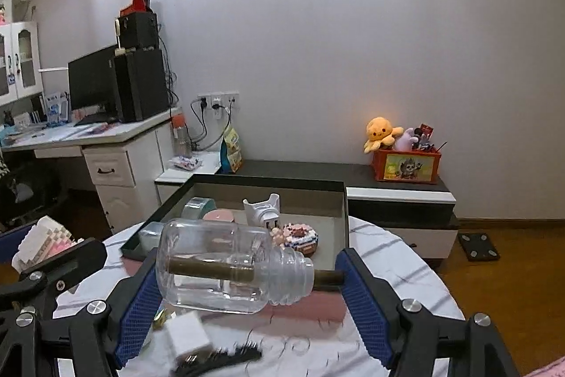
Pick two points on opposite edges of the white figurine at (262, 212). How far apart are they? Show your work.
Real size ≈ 4.9 cm
Edge pixels: (245, 216), (279, 209)
Apparent size = sqrt((279 - 245)^2 + (216 - 209)^2) = 35 px
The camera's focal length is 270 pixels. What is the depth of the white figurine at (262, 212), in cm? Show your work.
Depth = focal length * real size / apparent size = 270 * 4.9 / 35 = 37.8 cm
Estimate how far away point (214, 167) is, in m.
1.363
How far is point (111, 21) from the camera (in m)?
1.377
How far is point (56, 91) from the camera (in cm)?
173.2
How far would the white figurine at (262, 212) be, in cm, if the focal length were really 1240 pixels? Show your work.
Depth = focal length * real size / apparent size = 1240 * 4.9 / 35 = 173.6 cm
